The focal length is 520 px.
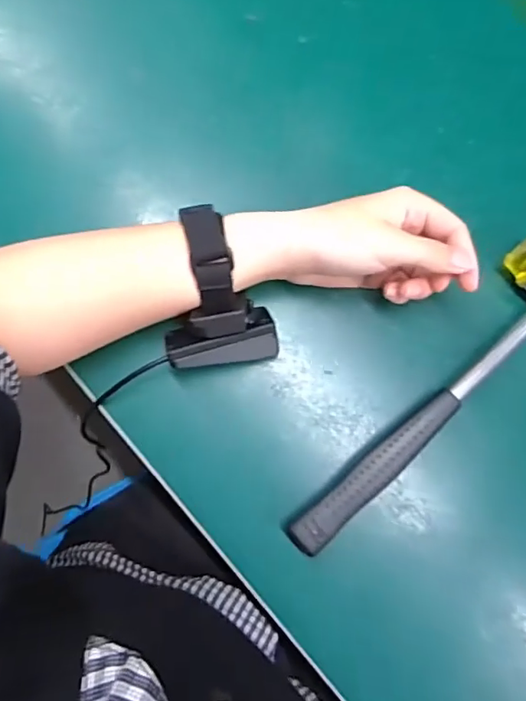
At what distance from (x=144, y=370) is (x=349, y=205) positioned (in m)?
0.172

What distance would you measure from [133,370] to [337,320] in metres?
0.144

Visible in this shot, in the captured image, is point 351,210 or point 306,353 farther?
point 306,353

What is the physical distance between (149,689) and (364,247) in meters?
0.237

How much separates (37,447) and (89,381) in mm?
491

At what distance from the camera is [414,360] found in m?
0.363

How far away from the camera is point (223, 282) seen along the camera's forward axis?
1.022 feet

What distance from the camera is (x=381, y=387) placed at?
0.361m

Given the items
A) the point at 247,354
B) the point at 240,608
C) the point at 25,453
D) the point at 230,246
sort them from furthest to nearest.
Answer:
the point at 25,453 > the point at 240,608 > the point at 247,354 > the point at 230,246

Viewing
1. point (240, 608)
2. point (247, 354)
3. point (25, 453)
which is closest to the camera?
point (247, 354)

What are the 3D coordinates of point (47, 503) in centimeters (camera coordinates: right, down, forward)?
(-31.8, 22.5, 78.0)

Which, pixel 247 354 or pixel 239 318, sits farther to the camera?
pixel 247 354

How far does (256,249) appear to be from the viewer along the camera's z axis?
0.308 metres

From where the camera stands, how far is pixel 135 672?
0.150 meters

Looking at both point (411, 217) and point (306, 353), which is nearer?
point (411, 217)

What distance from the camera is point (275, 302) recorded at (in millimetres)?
354

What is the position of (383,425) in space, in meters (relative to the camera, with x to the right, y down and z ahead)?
(0.081, 0.049, 0.354)

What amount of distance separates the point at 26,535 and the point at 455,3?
832mm

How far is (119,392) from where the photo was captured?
0.349 metres

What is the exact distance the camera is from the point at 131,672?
149mm

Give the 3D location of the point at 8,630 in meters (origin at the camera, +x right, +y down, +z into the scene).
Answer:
(-0.080, 0.087, 0.167)

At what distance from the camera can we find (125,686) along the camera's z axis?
0.145 meters

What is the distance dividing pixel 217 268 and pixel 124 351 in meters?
0.093
